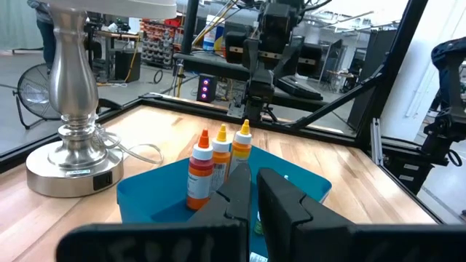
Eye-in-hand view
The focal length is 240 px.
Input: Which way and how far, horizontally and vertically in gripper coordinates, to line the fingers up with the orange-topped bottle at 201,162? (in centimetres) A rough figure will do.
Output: Left: 6 centimetres; down: 10 centimetres
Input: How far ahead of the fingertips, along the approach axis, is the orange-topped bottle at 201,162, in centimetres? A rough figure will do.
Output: 20 centimetres
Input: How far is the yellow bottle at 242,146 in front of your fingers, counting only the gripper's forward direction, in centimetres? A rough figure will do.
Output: 26 centimetres
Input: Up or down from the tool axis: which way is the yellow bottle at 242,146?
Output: Down
